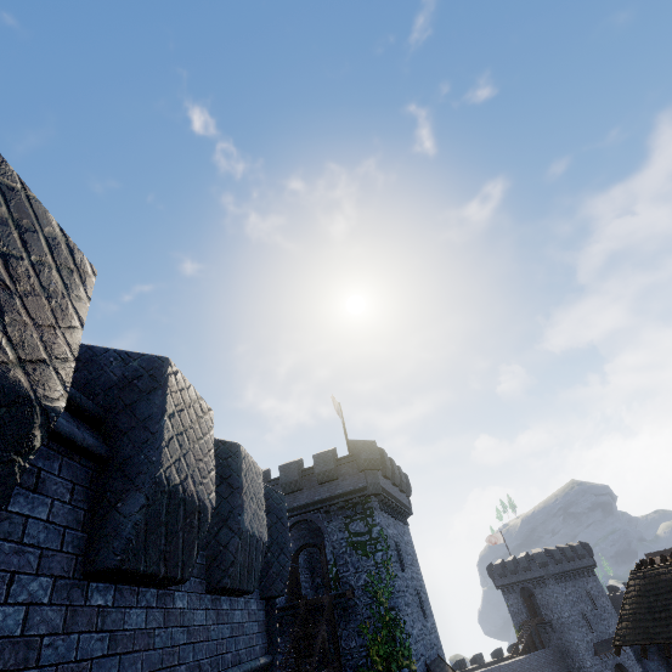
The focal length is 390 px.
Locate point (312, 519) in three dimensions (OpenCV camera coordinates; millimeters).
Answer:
(-1525, 11435, 24944)

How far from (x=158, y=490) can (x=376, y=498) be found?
23603mm

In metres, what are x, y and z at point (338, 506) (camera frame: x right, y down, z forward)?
(0.07, 10.56, 24.88)

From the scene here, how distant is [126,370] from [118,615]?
203 centimetres

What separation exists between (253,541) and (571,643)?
67.8m

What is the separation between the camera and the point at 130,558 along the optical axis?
117 inches

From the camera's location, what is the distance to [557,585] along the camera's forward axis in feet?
185

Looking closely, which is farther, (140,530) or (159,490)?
(159,490)

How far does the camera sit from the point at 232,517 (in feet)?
17.5

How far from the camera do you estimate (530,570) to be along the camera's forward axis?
192 feet

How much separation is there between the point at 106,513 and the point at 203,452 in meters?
1.29

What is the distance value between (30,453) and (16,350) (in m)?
0.56

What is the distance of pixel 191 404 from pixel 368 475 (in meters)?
22.2

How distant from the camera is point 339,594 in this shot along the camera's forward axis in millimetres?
22114

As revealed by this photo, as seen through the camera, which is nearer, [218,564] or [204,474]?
[204,474]

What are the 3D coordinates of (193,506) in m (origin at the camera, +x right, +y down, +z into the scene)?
(-1.40, 1.65, 3.84)

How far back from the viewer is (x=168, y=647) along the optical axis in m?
3.82

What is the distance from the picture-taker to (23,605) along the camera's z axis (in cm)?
232

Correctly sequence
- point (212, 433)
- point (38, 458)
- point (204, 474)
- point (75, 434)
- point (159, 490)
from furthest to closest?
point (212, 433)
point (204, 474)
point (159, 490)
point (75, 434)
point (38, 458)

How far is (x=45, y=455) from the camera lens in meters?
2.69

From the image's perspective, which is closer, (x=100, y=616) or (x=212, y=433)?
(x=100, y=616)

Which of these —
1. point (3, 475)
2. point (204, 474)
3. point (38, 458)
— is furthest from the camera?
point (204, 474)

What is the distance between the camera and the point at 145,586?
3617 millimetres
